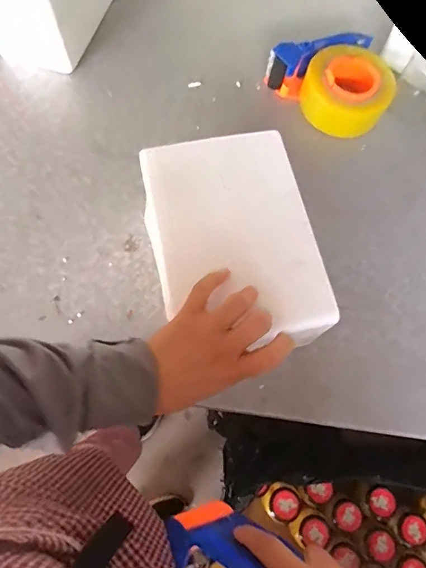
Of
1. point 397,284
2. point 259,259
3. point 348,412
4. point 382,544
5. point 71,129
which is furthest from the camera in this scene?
point 382,544

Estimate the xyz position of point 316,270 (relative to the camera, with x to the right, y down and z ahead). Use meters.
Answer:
(0.097, -0.013, 0.381)

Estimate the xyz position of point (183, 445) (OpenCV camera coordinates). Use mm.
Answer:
(-87, 470, 1183)

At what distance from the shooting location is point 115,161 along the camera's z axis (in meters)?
0.563

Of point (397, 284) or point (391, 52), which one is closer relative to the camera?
point (397, 284)

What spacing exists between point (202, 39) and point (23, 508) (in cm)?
67.7

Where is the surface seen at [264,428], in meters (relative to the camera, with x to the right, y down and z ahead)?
(0.118, 0.334, 0.938)

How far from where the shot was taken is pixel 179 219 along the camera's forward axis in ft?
1.293

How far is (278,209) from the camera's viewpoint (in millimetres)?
402

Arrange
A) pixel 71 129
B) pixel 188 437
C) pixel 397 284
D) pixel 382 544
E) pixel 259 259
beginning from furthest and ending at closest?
pixel 188 437 → pixel 382 544 → pixel 71 129 → pixel 397 284 → pixel 259 259

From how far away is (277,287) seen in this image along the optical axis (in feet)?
1.238

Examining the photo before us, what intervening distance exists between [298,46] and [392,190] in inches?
9.23

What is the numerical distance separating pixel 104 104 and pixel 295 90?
27.7cm

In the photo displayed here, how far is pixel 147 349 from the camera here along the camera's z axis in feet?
1.109

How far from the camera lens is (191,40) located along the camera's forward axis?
0.617 m

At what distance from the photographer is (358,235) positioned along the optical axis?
52.3 cm

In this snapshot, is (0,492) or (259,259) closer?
(259,259)

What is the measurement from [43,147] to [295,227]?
378mm

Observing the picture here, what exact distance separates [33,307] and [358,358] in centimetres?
38.9

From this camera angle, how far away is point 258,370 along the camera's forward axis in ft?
1.077

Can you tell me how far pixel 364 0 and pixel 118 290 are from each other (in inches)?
25.12

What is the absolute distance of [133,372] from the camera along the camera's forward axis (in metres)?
0.325
